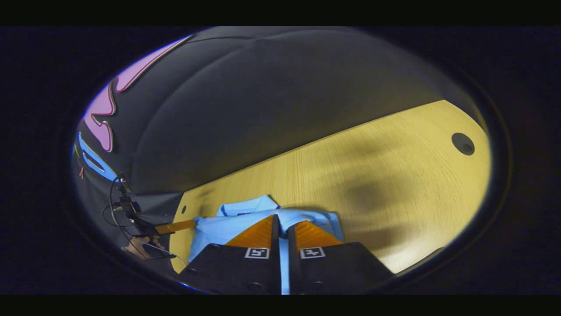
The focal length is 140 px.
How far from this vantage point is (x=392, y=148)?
0.582 feet

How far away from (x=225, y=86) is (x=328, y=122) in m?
0.196

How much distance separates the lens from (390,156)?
17.3 cm

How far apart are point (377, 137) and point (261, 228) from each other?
0.817ft

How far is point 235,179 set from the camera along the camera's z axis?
1.290 feet

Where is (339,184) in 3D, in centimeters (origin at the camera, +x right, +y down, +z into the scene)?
(9.1, 4.1, 20.2)

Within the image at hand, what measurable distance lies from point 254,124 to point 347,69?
0.622ft

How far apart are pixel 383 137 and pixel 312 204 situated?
187 mm

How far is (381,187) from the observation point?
0.156 m

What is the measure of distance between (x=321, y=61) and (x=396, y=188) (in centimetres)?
22.0

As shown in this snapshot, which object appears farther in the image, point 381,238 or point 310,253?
point 381,238

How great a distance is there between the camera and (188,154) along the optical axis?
27.9cm

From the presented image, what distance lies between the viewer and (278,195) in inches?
10.19

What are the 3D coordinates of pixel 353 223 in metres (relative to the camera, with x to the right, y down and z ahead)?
(0.096, 0.092, 0.150)

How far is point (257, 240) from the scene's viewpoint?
0.087 metres

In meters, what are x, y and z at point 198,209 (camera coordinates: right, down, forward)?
(-0.290, 0.192, 0.404)

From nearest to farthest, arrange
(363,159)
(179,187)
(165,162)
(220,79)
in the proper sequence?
(220,79) < (363,159) < (165,162) < (179,187)

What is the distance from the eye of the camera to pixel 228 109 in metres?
0.199

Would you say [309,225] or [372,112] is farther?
[372,112]

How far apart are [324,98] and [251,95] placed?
4.56 inches

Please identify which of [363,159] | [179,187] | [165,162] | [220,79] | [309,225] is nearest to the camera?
[309,225]

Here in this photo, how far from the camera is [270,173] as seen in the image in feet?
1.053

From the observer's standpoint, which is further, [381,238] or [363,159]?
[363,159]
